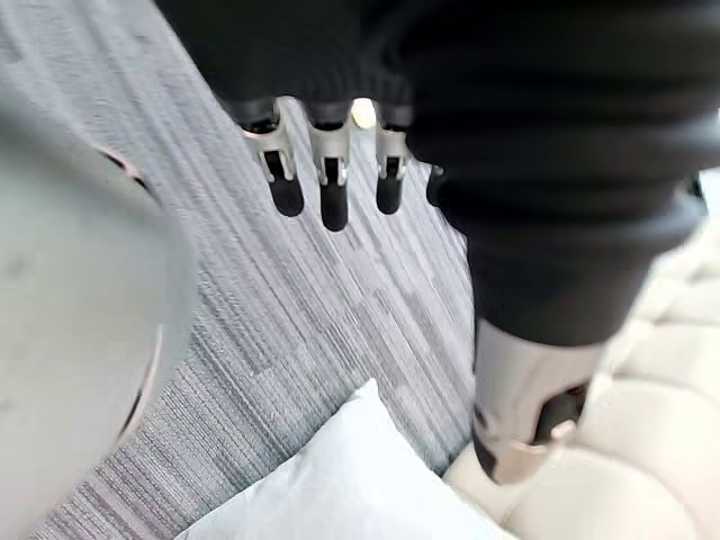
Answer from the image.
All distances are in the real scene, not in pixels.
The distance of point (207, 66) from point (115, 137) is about 51 cm.
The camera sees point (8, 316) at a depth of 14 cm.
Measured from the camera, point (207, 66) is 8 cm away.
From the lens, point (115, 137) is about 46 cm away.
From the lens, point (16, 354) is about 14 cm away.
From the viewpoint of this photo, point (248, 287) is 55 cm away.
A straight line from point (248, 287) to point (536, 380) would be 53 cm long.
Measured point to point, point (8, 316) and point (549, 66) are 20 cm apart.
